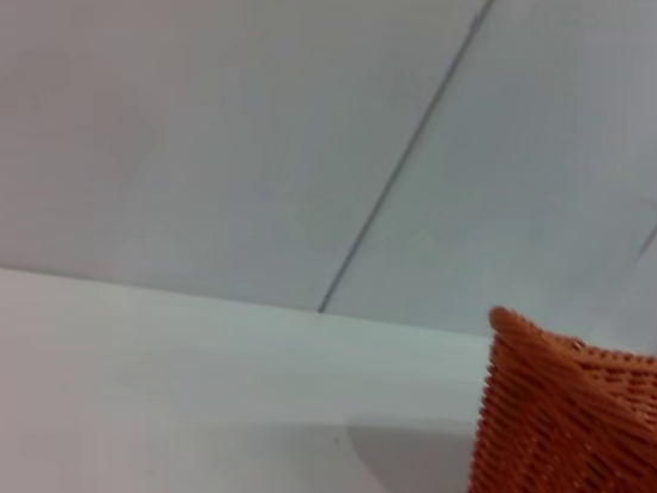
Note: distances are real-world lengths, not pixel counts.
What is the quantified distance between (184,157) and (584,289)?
44.8cm

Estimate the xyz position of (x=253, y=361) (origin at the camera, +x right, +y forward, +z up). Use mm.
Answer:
(-43, 420, -66)

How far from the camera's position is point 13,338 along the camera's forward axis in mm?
333

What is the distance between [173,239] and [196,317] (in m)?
0.049

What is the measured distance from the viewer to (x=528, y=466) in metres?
0.318

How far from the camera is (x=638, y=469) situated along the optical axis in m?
0.269

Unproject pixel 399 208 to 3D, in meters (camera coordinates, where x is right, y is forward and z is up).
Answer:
(0.050, 0.514, 0.027)

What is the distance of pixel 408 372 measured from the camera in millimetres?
514

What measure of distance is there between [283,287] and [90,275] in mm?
134

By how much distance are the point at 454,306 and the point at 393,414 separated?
184 millimetres

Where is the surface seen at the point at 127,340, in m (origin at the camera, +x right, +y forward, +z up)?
(-0.104, 0.376, -0.048)

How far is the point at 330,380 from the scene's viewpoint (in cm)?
44.5

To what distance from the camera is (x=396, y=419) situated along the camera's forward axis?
1.448ft

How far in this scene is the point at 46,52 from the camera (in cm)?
33.9

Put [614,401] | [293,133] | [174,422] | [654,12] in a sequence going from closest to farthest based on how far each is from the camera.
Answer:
[614,401], [174,422], [293,133], [654,12]

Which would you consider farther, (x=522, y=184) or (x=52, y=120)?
(x=522, y=184)

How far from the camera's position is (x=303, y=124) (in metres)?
0.435

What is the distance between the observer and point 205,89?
1.280ft

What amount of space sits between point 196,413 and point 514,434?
147 mm

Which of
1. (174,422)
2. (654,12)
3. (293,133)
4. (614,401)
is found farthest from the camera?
(654,12)

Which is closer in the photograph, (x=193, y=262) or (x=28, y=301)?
(x=28, y=301)

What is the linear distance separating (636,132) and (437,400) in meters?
0.291

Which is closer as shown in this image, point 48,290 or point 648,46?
point 48,290
